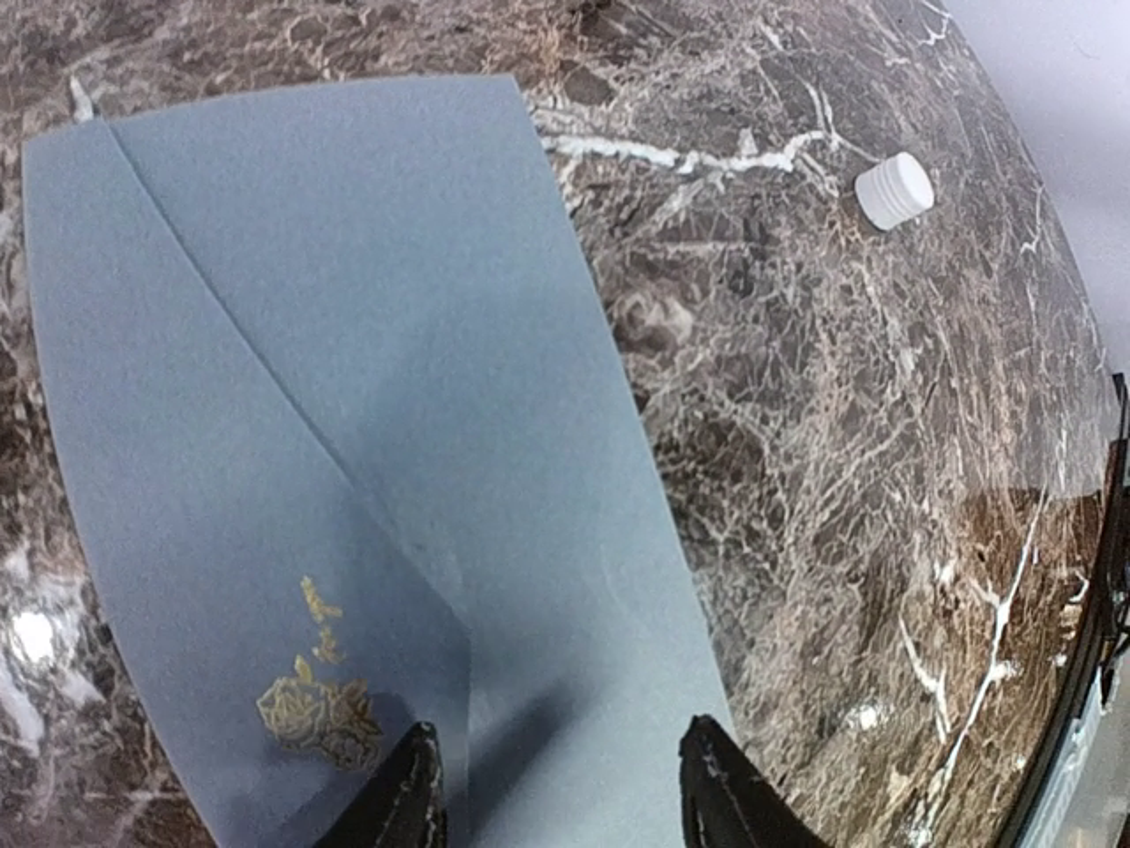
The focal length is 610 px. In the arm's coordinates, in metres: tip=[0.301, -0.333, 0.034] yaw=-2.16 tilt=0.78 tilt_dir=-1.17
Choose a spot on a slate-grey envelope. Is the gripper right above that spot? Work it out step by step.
Slate-grey envelope: pixel (366, 493)
Going straight down, the gripper lands at: (521, 724)
Offset right in the picture ≈ -0.029 m
Offset up in the picture ≈ 0.044 m
Picture right, in the arm's axes = (cos(yaw), sin(yaw)) = (cos(-2.16), sin(-2.16)) = (-0.556, -0.831)
Picture up, in the arm's axes = (-sin(yaw), cos(yaw)) = (0.831, -0.556)
Move = offset right × picture right + offset up × picture up = -0.029 × (-0.556, -0.831) + 0.044 × (0.831, -0.556) = (0.053, 0.000) m
Goal = tip + move = (0.301, -0.333) + (0.053, 0.000) = (0.354, -0.333) m
Distance to move = √(0.053² + 0.000²) = 0.053 m
Lined up (within 0.02 m)? 0.053 ≥ 0.02, so no
